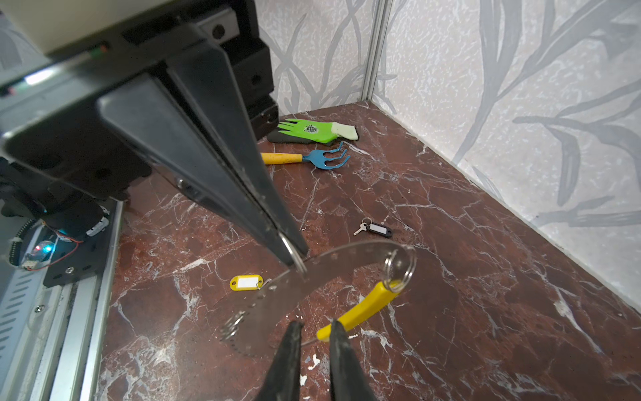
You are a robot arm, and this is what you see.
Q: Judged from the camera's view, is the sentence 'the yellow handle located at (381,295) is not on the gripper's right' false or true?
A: false
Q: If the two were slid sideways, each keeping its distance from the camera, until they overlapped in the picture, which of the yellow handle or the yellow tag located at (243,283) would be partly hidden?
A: the yellow tag
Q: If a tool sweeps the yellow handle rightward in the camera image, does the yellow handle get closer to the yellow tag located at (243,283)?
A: no
